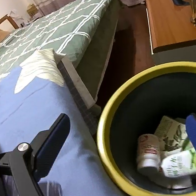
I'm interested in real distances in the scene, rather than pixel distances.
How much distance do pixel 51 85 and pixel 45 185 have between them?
0.602ft

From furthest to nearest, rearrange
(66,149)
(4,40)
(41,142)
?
1. (4,40)
2. (66,149)
3. (41,142)

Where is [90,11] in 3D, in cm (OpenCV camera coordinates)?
(-8.6, -73.1, 116.2)

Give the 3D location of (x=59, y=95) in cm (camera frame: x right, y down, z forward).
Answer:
(-6.9, -0.3, 26.8)

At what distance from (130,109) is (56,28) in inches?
49.11

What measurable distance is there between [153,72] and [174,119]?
13.3cm

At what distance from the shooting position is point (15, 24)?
8.604 feet

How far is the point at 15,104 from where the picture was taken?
305 mm

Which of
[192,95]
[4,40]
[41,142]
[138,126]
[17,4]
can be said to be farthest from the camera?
[17,4]

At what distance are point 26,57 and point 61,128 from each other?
122.0 centimetres

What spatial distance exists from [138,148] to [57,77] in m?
0.222

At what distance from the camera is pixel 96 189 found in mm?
140

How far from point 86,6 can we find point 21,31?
157.8 centimetres

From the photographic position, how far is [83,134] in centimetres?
21.1

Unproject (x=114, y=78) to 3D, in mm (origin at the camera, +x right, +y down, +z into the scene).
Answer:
(162, -192, 1533)

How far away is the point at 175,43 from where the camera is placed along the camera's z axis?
47.0 centimetres

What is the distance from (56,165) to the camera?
176 mm

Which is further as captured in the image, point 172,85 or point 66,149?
point 172,85

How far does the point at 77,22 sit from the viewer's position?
107.7 cm

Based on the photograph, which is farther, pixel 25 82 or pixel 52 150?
pixel 25 82

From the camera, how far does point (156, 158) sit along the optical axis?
262 mm

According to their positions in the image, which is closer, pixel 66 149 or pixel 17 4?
pixel 66 149

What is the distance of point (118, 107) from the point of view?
0.268 meters
